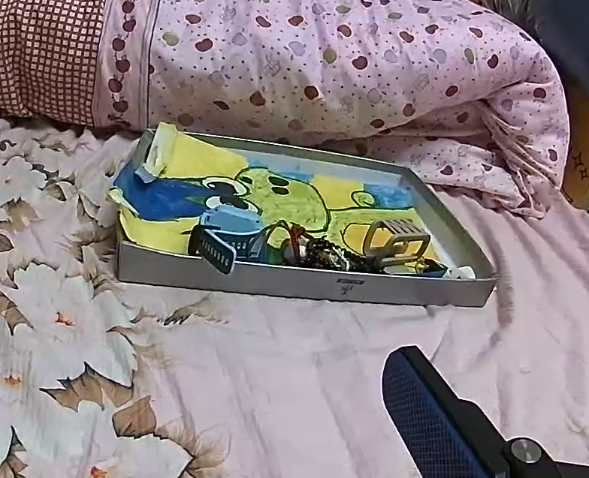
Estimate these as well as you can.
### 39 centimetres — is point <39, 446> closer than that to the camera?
yes

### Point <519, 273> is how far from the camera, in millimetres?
The camera is 481 millimetres from point <519, 273>.

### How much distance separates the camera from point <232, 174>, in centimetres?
Its depth is about 53.0 centimetres.

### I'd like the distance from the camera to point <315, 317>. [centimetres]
Roughly 35.1 centimetres.

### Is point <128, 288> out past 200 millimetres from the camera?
yes

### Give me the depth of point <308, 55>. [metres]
Depth: 0.514 metres.

